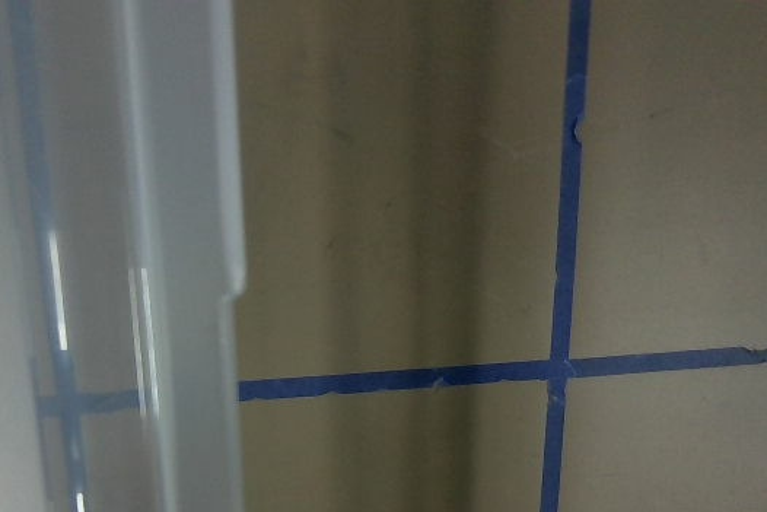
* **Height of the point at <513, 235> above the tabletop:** 0.0 inches
